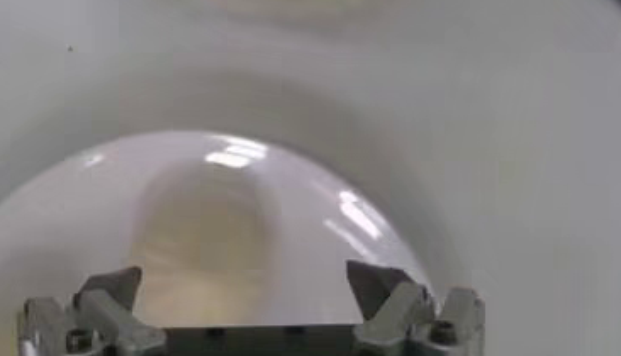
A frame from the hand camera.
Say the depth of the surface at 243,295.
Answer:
33.8cm
